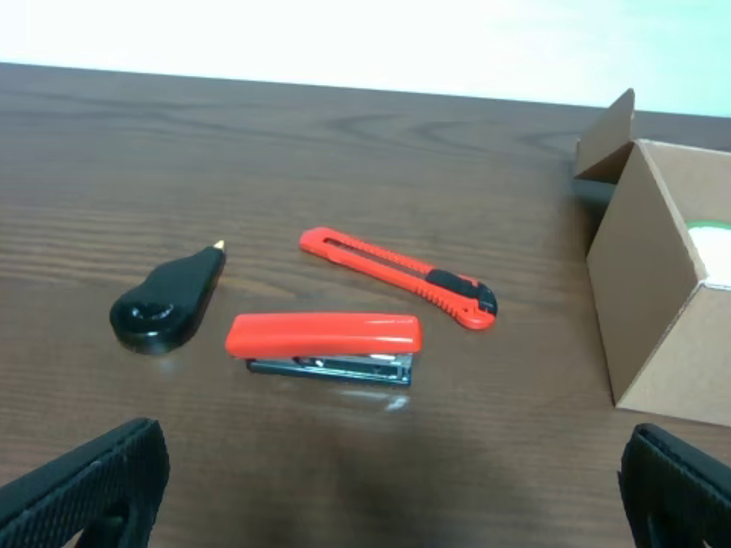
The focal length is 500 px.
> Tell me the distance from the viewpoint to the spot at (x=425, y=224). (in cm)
around 39.1cm
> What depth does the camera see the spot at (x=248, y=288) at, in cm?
around 33.1cm
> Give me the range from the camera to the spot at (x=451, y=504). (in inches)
around 9.0in
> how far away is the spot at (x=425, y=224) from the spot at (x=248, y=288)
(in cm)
around 14.6cm
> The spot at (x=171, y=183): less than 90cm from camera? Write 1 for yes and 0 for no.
1
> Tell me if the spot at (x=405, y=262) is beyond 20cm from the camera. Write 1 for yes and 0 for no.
1
